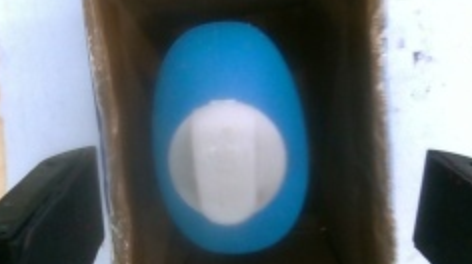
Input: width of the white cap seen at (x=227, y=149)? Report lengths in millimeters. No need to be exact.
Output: 33 millimeters
